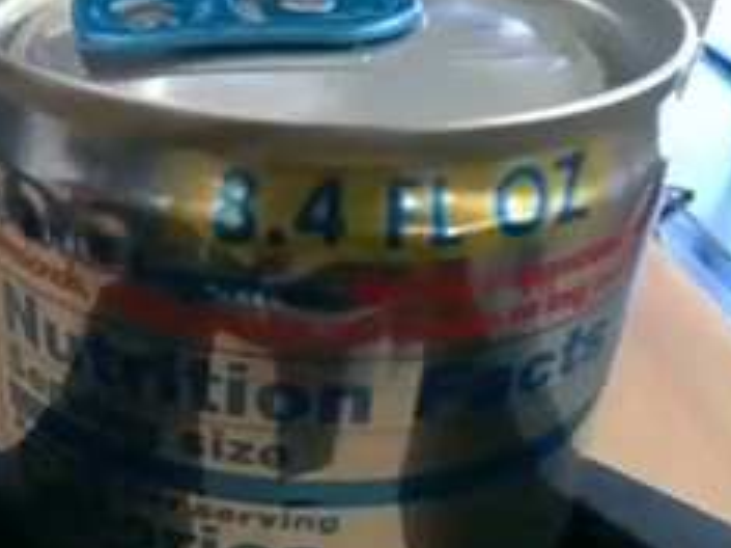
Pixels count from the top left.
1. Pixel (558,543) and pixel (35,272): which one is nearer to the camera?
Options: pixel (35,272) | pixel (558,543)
pixel (35,272)
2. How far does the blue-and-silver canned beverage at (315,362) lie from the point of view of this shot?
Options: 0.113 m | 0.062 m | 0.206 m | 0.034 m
0.062 m
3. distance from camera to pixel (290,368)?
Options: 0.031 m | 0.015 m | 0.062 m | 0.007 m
0.062 m
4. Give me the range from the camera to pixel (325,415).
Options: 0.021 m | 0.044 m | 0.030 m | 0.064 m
0.064 m
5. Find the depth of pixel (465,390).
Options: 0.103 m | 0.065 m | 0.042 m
0.065 m
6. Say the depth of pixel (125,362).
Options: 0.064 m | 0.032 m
0.064 m
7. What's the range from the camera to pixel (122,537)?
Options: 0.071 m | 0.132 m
0.071 m
